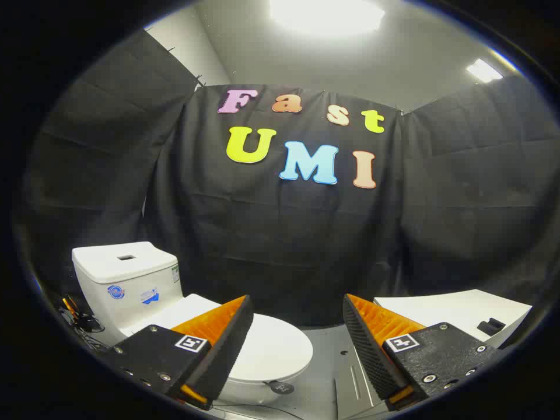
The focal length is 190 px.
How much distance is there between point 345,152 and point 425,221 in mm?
726

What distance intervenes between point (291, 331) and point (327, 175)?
1004 mm

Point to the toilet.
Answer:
[123,286]

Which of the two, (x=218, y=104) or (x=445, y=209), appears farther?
(x=218, y=104)

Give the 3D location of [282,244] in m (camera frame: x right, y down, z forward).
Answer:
(0.010, 0.238, 1.131)

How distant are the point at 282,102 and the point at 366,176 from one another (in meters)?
0.885

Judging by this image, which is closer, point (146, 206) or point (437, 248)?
point (437, 248)

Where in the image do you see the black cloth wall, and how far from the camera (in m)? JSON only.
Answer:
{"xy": [292, 256], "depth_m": 1.126}

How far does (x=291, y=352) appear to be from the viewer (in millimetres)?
358

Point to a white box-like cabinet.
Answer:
(455, 318)

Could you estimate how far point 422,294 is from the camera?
74.8 cm

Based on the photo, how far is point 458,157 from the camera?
2.266 feet

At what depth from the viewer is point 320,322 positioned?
1.115 meters

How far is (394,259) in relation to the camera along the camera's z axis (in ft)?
3.398

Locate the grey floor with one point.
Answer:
(327, 361)

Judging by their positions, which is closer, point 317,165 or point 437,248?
point 437,248

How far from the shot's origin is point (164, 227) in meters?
1.091

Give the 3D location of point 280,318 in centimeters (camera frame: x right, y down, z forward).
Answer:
(-1.4, 85.3, 111.6)

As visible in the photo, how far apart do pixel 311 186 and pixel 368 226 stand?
1.543 feet

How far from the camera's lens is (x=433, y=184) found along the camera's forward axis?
2.794ft

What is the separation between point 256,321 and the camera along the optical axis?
50.5 cm
